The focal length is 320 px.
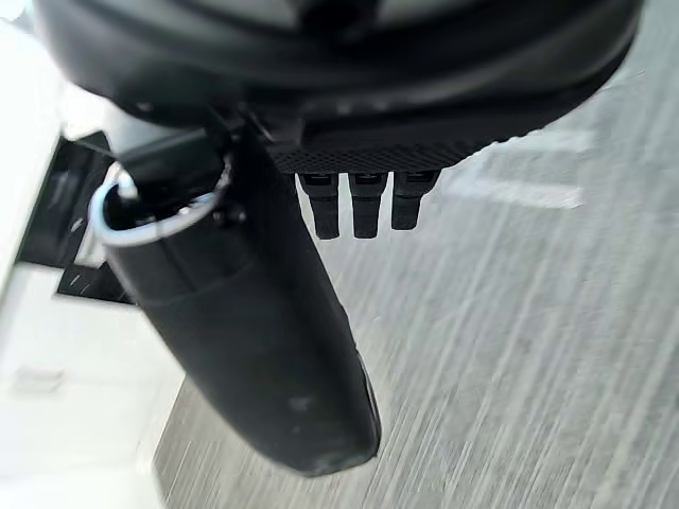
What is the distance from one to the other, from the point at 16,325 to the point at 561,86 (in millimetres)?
1488

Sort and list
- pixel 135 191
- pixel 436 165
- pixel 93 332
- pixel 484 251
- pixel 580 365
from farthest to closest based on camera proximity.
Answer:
pixel 93 332
pixel 484 251
pixel 580 365
pixel 436 165
pixel 135 191

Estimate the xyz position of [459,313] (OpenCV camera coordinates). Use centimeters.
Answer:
(23.7, 11.0, 65.7)

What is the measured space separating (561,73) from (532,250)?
63.2 centimetres

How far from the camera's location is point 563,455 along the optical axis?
1.648 feet

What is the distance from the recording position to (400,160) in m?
0.077

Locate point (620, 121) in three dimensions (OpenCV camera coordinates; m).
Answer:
(0.482, -0.243, 0.552)

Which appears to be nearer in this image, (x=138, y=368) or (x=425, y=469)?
(x=425, y=469)

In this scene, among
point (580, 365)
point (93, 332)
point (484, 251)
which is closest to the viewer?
point (580, 365)

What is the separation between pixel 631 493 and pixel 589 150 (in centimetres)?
54.9

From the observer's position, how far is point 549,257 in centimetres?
57.7

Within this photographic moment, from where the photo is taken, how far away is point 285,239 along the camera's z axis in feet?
0.205

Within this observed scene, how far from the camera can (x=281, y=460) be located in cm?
7.8

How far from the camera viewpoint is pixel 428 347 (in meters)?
0.684

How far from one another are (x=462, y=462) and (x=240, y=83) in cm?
71.7

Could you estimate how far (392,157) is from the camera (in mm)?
75

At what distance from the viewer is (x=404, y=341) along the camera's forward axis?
2.374 ft

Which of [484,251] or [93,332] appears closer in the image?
[484,251]

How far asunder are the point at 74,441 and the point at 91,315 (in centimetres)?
49.9

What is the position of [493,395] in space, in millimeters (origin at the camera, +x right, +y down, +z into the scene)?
(272, 247, 584)

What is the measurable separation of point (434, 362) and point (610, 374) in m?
0.288

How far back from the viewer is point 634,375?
0.469 meters

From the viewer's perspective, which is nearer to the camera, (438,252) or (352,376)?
(352,376)
